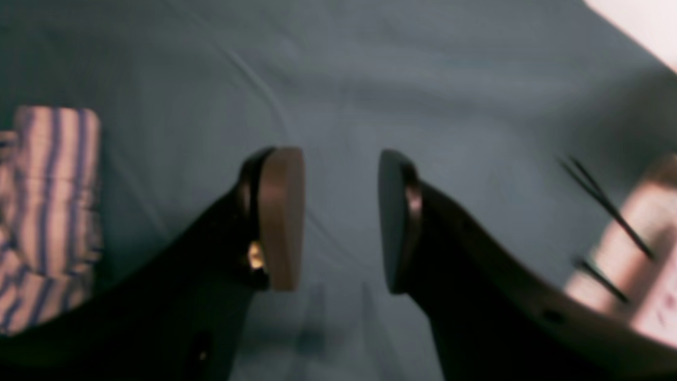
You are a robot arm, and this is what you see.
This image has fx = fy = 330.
Question: Tell me the distance between the camera and the surface at (657,161). Measure in centimeters.
Answer: 19.5

Question: Tell me the distance between the camera and the surface at (513,180). Measure in centimeters.
Answer: 21.6

Question: Tell me the distance between the camera and the surface at (436,86). Measure in centimeters.
Answer: 22.6

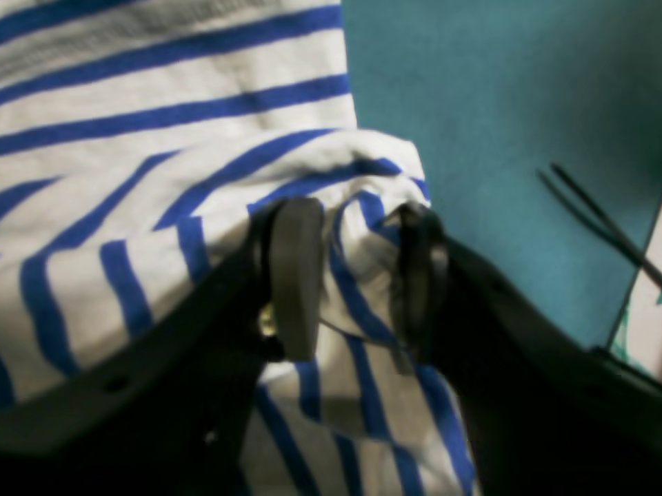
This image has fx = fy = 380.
Question: Tell me the distance between the camera and the surface at (443,129). Measure in centimeters.
Answer: 10.9

Question: Tell me the distance between the camera and the surface at (459,61). Measure in centimeters.
Answer: 10.7

Question: Tell me the distance between the camera and the surface at (338,153). Measure in centimeters.
Answer: 10.5

